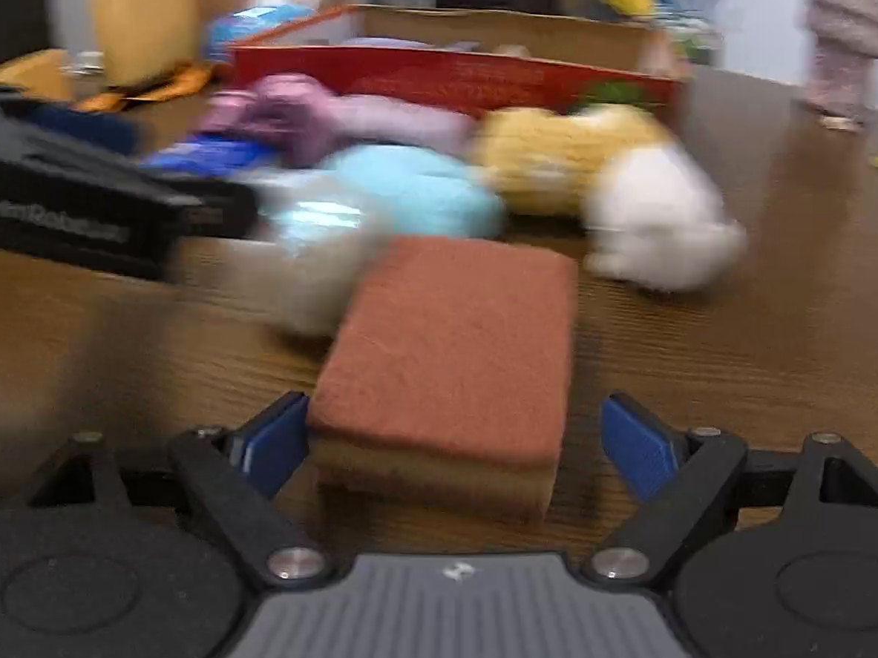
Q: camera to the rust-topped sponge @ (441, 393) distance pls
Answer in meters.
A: About 0.136m
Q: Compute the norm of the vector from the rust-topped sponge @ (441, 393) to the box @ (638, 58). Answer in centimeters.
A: About 47.1cm
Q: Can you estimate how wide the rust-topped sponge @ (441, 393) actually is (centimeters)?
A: About 6.3cm
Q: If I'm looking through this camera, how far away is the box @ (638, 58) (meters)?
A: About 0.498m
